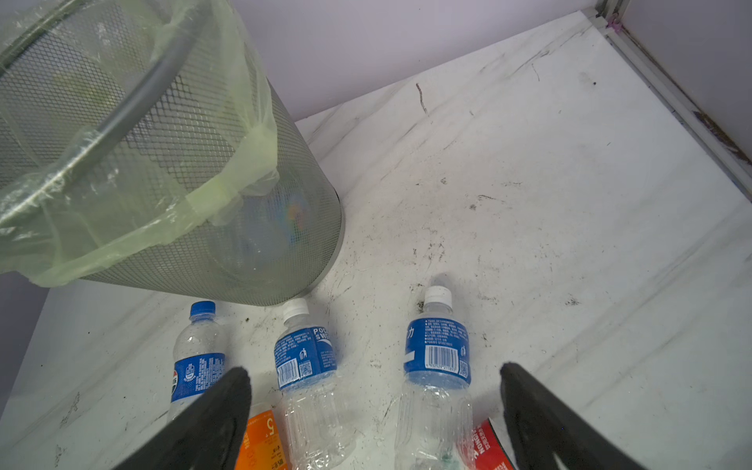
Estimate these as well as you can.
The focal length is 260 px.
Prompt: To get the blue-labelled bottle @ (202, 340) to the horizontal middle of the wrist-camera image, which way does it need to be moved sideways?
Response: Right

Prompt: is the robot's hand on the left or right of the POCARI SWEAT bottle @ (434, 420) in this shot?
Response: Left

Prompt: Seen from the camera, does the POCARI SWEAT bottle @ (434, 420) appear closer or farther than the blue-labelled bottle @ (202, 340)?
Response: Closer

Prompt: Which way does the POCARI SWEAT bottle @ (434, 420) have to go in the picture to reach the blue-labelled bottle @ (202, 340)? Up or down?
Response: Up

